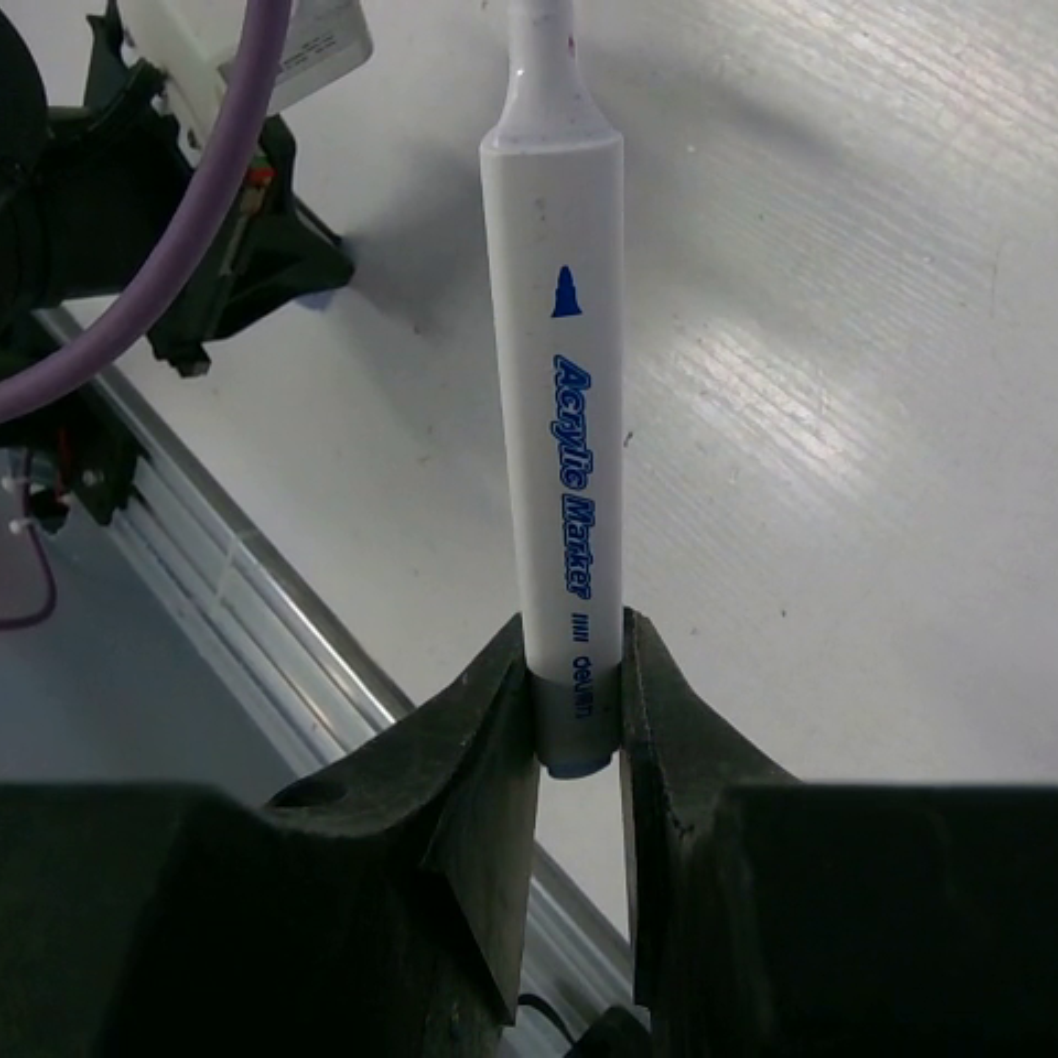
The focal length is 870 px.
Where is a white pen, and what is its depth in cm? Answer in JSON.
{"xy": [554, 155], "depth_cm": 7.4}
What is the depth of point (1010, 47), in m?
0.227
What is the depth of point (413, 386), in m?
0.379
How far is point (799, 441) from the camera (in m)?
0.281
